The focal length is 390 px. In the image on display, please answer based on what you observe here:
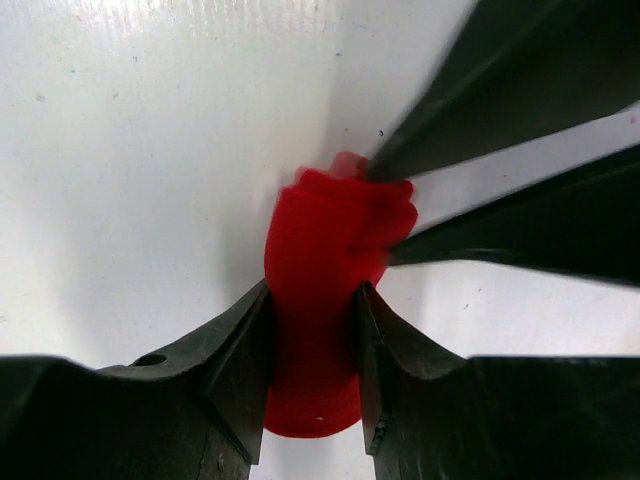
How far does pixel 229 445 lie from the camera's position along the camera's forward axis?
0.083 meters

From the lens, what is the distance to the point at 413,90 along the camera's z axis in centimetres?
14.0

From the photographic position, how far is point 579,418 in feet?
0.100

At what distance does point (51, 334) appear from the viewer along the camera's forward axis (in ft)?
0.487

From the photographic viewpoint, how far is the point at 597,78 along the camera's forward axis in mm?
79

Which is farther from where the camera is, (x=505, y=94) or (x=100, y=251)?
(x=100, y=251)

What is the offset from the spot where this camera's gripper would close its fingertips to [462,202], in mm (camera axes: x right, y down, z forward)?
(61, -33, 13)

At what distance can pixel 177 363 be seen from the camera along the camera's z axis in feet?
0.236

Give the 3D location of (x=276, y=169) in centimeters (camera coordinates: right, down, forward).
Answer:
(-1.9, -2.5, 14.1)

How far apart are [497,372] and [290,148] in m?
0.118

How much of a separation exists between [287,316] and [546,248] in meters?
0.080

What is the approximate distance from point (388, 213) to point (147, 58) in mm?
88

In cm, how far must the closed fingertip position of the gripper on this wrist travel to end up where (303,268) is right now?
3.2

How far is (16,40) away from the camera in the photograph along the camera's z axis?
112 millimetres

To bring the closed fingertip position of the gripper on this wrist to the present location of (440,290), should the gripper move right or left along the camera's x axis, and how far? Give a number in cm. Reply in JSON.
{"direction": "right", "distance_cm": 5.6}

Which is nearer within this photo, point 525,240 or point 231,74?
point 525,240

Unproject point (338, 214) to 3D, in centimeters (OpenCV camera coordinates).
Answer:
(0.3, -0.7, 11.6)

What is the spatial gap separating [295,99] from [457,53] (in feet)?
0.222

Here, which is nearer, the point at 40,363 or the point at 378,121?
the point at 40,363

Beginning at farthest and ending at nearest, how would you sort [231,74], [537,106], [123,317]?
[123,317] > [231,74] > [537,106]

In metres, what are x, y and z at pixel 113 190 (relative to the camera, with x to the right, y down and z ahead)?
(-0.073, -0.016, 0.133)

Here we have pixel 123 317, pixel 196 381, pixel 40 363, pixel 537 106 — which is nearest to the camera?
pixel 40 363

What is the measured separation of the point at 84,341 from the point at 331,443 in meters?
0.128

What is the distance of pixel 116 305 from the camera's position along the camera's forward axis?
14.9 cm

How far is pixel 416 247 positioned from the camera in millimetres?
94

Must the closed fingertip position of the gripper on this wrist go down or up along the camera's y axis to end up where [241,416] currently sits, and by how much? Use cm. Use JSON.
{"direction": "down", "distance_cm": 2.4}

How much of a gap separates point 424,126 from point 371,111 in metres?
0.056
